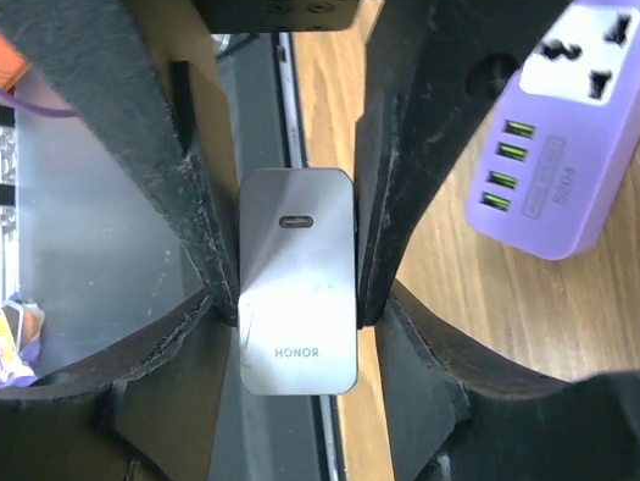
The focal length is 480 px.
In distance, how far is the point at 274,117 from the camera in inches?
12.71

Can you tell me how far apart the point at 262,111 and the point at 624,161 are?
0.222 meters

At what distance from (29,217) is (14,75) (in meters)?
0.189

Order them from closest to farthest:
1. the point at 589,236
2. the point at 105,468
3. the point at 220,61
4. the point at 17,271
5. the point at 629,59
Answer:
the point at 105,468, the point at 629,59, the point at 589,236, the point at 220,61, the point at 17,271

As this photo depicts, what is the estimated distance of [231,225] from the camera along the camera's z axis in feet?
0.358

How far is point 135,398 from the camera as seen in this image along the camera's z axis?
7.5 centimetres

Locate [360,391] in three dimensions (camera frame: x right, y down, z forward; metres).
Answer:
(0.023, 0.087, 0.280)

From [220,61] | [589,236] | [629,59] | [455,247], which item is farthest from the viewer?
[220,61]

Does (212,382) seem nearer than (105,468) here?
No

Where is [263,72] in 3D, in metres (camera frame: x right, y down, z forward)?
(-0.039, -0.116, 0.328)

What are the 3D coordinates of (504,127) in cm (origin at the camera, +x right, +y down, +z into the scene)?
(7.5, -4.6, 19.3)

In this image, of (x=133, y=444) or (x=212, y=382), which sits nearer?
(x=133, y=444)

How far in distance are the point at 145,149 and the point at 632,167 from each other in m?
0.191

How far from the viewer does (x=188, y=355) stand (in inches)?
4.03

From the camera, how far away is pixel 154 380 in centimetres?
8.3

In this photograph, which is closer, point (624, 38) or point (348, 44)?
point (624, 38)

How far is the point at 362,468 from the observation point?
28.0 centimetres

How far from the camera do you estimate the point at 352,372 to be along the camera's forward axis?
118mm

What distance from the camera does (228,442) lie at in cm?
35.5

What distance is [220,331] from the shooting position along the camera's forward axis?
13.2 cm

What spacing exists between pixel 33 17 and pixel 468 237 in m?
0.211

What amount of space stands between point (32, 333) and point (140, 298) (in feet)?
0.851
